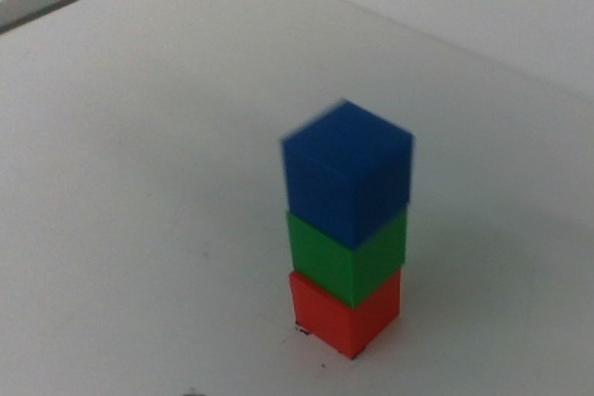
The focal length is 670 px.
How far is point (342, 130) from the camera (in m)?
0.35
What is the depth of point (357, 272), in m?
0.38
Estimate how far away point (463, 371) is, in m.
0.42
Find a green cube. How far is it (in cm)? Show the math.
Location: (349, 271)
Opposite edges: (293, 260), (404, 258)
Size in the image = √((404 - 293)² + (260 - 258)²) = 111 px
True size ≈ 6.6 cm
Depth = focal length · true size / size in the image = 670 · 6.6 / 111 = 39.8 cm
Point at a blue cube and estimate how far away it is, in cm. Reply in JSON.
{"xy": [346, 154], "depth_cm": 33.5}
